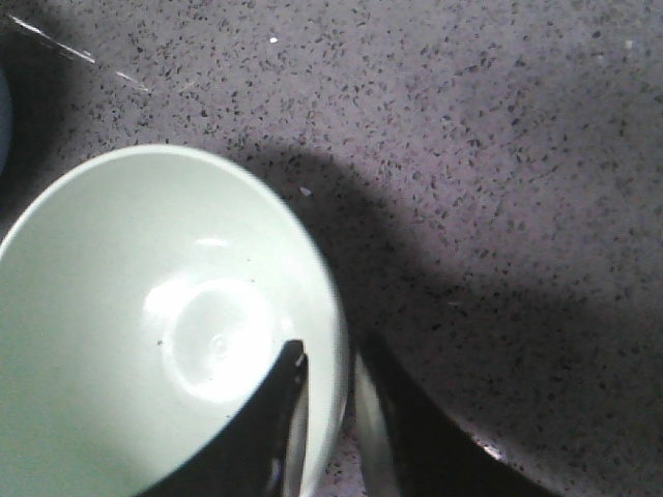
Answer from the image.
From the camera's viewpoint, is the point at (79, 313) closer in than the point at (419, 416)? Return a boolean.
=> false
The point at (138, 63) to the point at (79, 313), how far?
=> 12.0 centimeters
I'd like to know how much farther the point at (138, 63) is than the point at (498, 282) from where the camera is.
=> 6.2 centimeters
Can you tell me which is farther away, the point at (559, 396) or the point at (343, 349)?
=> the point at (559, 396)
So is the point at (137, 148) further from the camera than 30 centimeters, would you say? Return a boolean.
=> false
